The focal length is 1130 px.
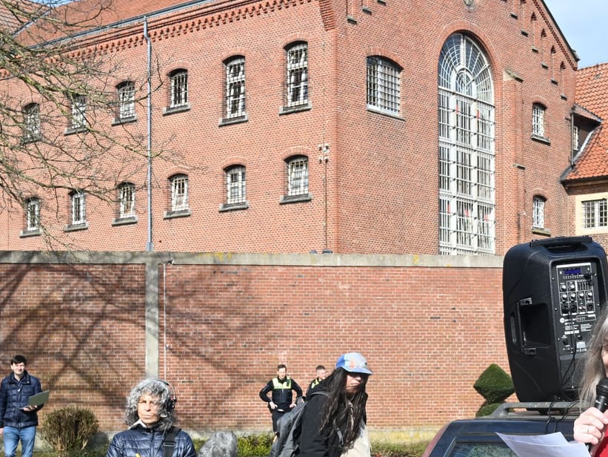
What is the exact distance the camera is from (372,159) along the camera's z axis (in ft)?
98.6

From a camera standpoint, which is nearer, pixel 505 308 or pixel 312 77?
pixel 505 308

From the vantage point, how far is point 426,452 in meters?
4.61

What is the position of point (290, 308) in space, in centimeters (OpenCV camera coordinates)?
(-27, 166, 2356)

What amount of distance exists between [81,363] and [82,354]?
18 centimetres

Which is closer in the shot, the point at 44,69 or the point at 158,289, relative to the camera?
the point at 44,69

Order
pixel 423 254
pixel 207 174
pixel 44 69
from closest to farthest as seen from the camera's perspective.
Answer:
pixel 44 69 → pixel 423 254 → pixel 207 174

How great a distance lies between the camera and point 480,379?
77.1ft

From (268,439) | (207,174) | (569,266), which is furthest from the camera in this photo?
(207,174)

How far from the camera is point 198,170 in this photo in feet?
107

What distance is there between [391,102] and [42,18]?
572 inches

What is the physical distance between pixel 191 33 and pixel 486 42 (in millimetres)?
8649

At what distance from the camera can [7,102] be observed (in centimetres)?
1941

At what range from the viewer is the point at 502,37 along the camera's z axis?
34.5 metres

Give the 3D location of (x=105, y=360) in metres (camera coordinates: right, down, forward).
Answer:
(-3.89, 2.61, 22.79)

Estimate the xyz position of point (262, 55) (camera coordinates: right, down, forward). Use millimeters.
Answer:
(-1072, -4627, 30969)

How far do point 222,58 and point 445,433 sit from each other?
28208mm

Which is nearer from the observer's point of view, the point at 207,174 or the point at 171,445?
the point at 171,445

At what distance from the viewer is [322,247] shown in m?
29.0

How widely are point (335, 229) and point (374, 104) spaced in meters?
3.87

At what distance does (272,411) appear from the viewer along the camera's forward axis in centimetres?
2083

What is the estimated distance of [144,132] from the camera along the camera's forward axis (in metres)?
34.7

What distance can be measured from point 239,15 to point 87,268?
11.2 metres
